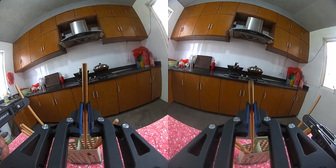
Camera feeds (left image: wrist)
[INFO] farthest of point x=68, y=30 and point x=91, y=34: Point x=68, y=30.
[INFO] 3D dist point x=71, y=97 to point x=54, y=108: 0.47 m.
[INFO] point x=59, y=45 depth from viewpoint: 1.46 m.
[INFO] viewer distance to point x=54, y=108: 1.48 m.
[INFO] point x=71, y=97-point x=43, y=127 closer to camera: Point x=43, y=127.
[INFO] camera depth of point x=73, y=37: 1.32 m.
